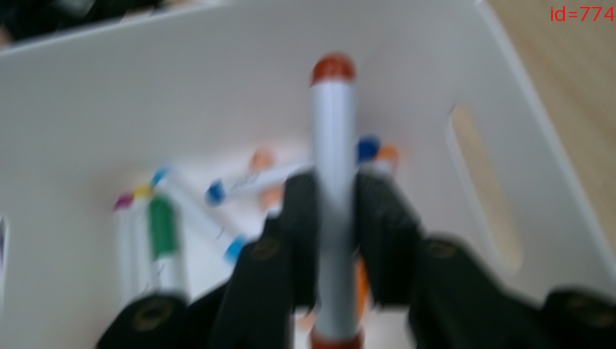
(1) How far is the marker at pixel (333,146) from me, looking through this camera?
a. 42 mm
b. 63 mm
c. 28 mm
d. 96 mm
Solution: d. 96 mm
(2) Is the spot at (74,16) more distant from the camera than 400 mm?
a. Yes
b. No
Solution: b. No
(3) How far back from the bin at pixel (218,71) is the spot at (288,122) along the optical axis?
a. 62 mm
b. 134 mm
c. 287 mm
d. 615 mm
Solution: a. 62 mm
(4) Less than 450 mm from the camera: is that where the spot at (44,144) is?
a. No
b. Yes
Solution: b. Yes
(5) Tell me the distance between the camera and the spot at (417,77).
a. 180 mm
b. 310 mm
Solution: a. 180 mm
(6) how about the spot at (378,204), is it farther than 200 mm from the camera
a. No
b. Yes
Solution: a. No
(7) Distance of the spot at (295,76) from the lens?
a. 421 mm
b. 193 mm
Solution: b. 193 mm
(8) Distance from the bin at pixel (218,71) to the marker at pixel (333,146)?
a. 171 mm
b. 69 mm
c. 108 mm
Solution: c. 108 mm
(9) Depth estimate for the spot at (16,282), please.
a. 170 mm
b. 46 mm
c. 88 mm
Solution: a. 170 mm
